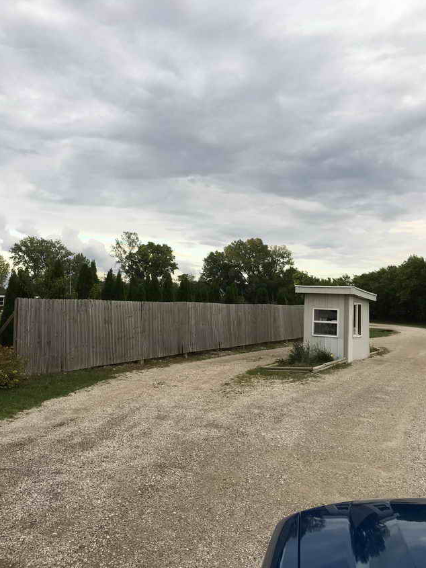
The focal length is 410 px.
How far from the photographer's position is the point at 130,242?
204 feet

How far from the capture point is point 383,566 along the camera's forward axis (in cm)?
168

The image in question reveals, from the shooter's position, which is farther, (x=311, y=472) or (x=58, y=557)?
(x=311, y=472)

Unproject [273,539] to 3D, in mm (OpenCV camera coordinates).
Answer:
(315, 1321, 2109)

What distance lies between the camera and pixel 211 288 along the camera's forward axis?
28921 millimetres

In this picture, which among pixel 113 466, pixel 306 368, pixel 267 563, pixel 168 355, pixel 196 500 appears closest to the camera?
pixel 267 563

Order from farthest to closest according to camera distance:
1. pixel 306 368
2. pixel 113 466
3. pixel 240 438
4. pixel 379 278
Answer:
pixel 379 278
pixel 306 368
pixel 240 438
pixel 113 466

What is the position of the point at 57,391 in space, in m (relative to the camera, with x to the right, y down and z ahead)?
(-3.34, 2.31, 8.77)

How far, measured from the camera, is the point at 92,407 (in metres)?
7.48

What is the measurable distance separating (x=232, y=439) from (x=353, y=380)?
6.09m

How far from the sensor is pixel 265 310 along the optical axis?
21076 mm

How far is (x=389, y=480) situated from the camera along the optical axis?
4.44m

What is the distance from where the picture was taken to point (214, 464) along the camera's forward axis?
15.8 ft

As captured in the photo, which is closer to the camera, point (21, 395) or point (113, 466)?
point (113, 466)

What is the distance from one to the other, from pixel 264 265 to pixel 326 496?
63525 mm

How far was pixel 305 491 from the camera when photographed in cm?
417

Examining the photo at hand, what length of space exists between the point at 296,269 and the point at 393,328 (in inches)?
1181

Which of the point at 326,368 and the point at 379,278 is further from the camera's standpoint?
the point at 379,278

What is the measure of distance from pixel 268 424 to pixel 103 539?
144 inches

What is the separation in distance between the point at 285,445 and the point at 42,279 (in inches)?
559

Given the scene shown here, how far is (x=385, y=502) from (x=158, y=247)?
60.5 meters

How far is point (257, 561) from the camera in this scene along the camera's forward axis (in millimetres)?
3008

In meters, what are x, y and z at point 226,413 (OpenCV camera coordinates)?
(0.24, 2.26, 7.10)
